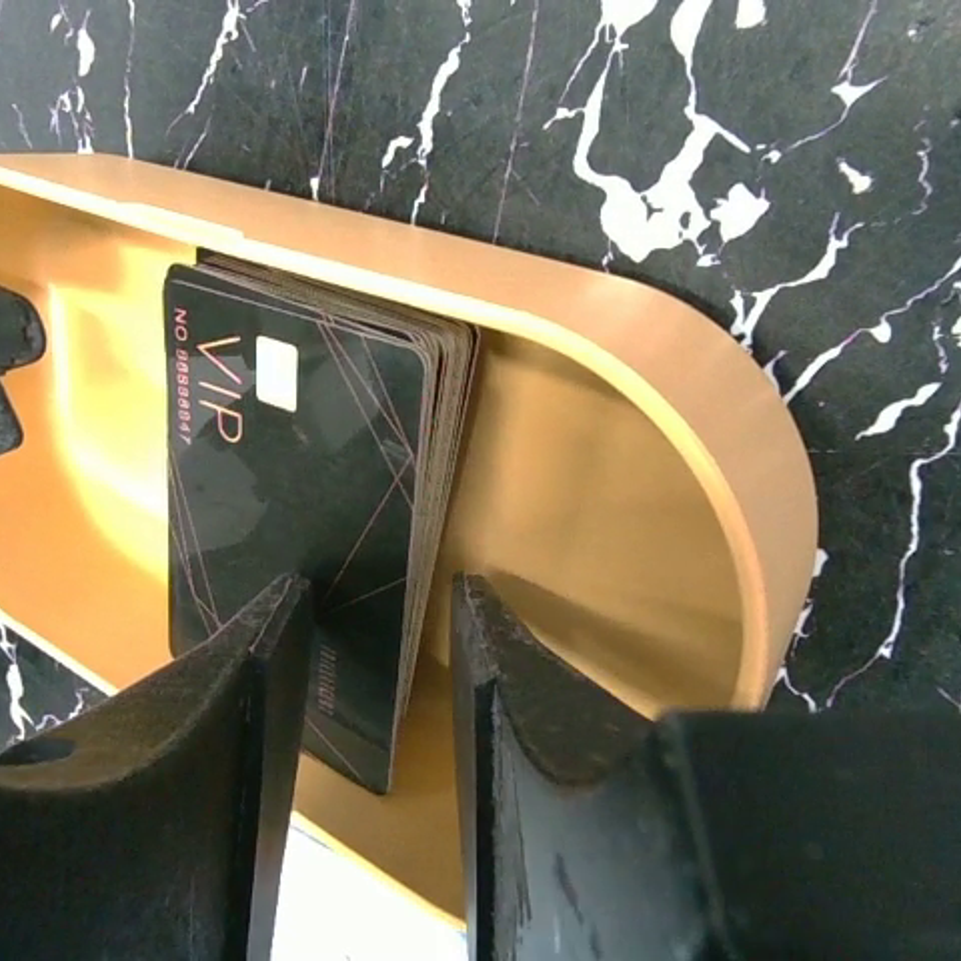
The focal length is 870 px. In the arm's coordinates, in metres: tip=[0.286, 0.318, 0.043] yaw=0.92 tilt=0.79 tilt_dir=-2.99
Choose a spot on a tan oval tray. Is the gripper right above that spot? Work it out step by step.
Tan oval tray: at (629, 521)
Where the gripper would land: (376, 592)
Gap right in the image ≈ 0.035 m
Gap up in the image ≈ 0.014 m
Image right, in the arm's axes = (cos(yaw), sin(yaw)) = (cos(0.92), sin(0.92)) = (0.606, 0.796)
Image up, in the arm's axes = (-sin(yaw), cos(yaw)) = (-0.796, 0.606)
Move = gap right × image right + gap up × image up = 0.035 × (0.606, 0.796) + 0.014 × (-0.796, 0.606) = (0.010, 0.036) m
New position = tip + move = (0.286, 0.318) + (0.010, 0.036) = (0.296, 0.354) m
Distance to move = √(0.010² + 0.036²) = 0.037 m
Lined up (within 0.02 m)? 0.037 ≥ 0.02, so no
